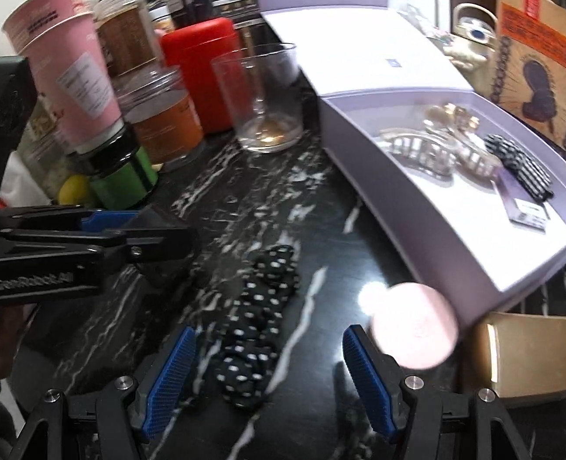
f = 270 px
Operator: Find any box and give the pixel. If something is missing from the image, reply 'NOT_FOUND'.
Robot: (427,219)
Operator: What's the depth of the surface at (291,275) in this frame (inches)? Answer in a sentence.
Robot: The camera is separated from the surface at (291,275) by 6 in.
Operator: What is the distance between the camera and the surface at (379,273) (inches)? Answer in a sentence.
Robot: Measured from the camera, the surface at (379,273) is 7 in away.
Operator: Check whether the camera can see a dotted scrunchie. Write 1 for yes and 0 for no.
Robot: 1
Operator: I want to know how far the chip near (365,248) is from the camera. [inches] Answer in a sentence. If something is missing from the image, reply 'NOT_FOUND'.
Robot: NOT_FOUND
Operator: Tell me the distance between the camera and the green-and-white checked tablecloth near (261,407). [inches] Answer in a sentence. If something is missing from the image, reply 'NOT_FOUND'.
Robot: NOT_FOUND
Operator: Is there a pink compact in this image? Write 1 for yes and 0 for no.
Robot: 1
